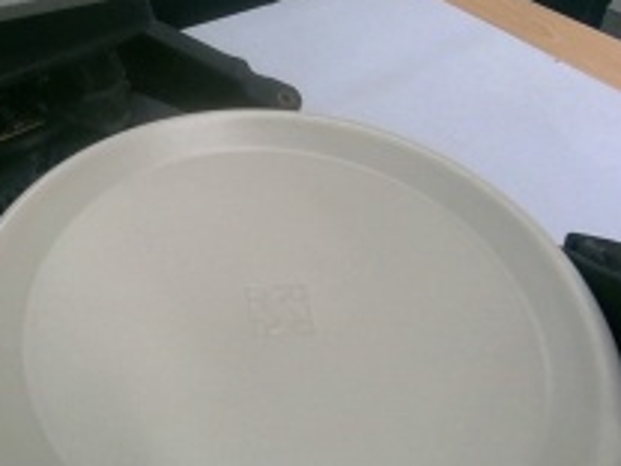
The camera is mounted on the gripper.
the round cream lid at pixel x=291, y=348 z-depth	7.7 cm.
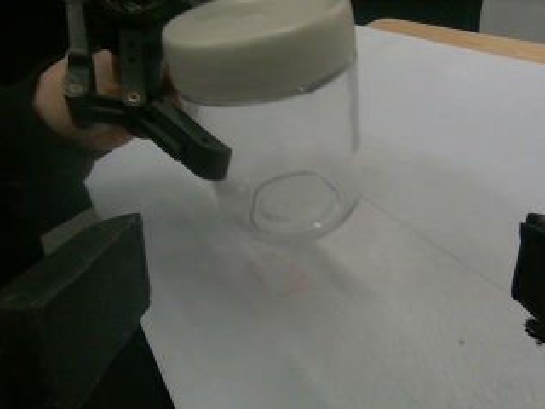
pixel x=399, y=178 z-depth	32.6 cm.
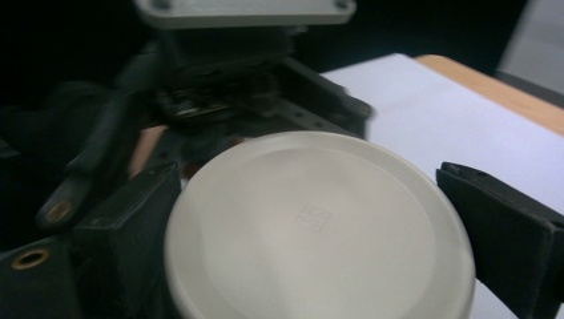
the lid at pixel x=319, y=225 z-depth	7.5 cm.
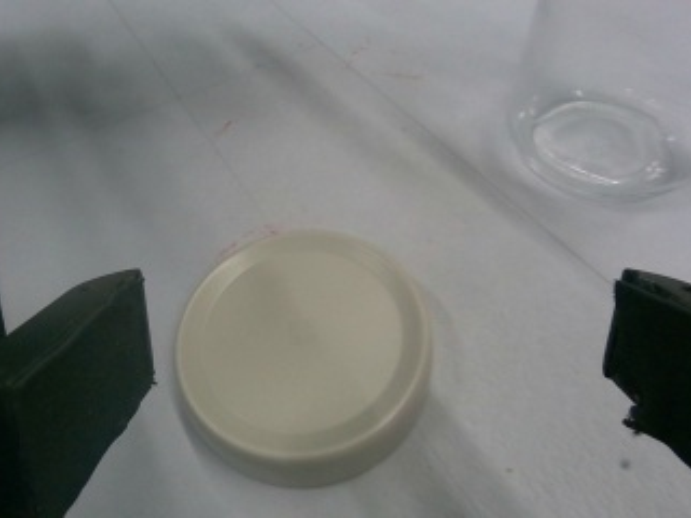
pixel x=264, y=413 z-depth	13.2 cm.
